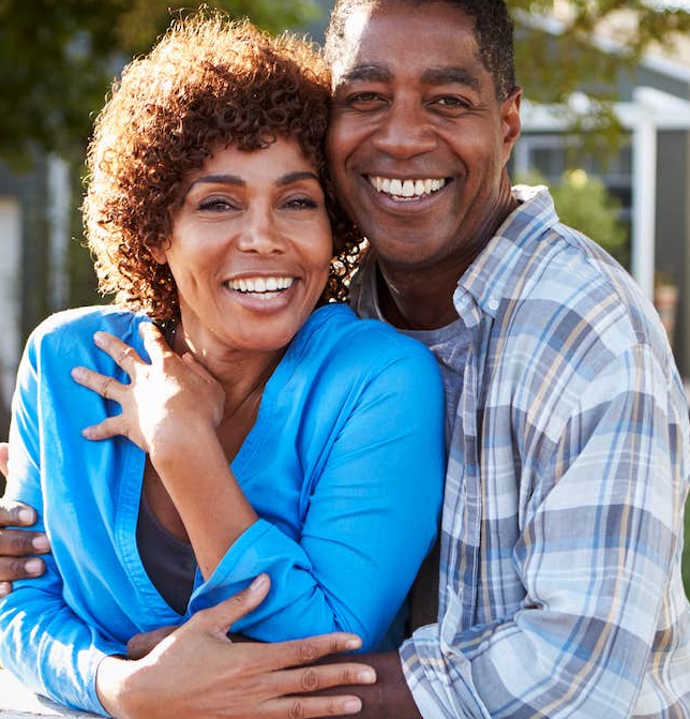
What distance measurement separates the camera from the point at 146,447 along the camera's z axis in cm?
222

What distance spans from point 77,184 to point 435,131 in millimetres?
8392

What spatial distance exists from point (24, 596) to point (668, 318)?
13.6 meters

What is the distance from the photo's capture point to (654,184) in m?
15.5

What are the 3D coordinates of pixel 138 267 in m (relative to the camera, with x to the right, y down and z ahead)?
(-0.40, -0.18, 2.53)

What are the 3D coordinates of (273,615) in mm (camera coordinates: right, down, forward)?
(-114, 408, 2086)

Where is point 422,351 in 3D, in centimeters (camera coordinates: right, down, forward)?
(14, -1, 230)

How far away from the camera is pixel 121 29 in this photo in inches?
223

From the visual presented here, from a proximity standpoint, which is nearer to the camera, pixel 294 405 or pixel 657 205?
pixel 294 405

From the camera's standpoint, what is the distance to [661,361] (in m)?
2.14

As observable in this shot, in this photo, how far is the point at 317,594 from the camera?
211 centimetres

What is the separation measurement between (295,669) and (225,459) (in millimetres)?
360

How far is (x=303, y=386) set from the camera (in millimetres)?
2274

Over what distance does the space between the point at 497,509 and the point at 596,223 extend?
461 inches

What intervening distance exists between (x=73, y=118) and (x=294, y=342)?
6.62m

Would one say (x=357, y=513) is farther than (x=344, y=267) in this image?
No

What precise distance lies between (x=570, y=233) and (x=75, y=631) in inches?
44.5

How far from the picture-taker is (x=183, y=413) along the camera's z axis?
2.21m

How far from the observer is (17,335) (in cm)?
1078

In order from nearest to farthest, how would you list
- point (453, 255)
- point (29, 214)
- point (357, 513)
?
point (357, 513)
point (453, 255)
point (29, 214)

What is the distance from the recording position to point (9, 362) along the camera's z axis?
473 inches

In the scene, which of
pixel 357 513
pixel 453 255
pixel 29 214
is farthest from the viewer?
pixel 29 214

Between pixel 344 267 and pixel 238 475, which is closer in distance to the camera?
pixel 238 475
